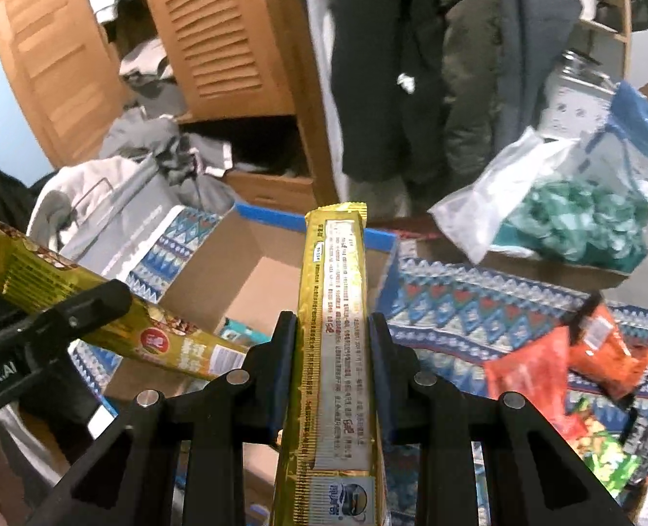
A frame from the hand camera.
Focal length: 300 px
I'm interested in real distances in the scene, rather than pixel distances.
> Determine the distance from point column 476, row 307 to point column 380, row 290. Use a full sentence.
The direct distance between point column 476, row 307 and point column 380, row 290 works out to 15.1 cm.
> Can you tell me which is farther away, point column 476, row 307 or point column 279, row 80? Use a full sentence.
Comparing point column 476, row 307 with point column 279, row 80, the object at greater depth is point column 279, row 80.
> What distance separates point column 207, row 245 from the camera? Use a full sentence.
The distance between the lens and point column 207, row 245 is 35.9 cm.
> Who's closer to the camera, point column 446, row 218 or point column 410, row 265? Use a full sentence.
Of point column 446, row 218 and point column 410, row 265, nearest the camera position is point column 410, row 265.
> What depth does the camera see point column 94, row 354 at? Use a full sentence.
Point column 94, row 354 appears at a camera distance of 39.9 cm.
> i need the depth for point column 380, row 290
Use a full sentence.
Point column 380, row 290 sits 26.0 cm from the camera.
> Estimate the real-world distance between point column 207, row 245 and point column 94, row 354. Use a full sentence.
The distance separating point column 207, row 245 and point column 94, row 354 is roughly 32.5 cm.
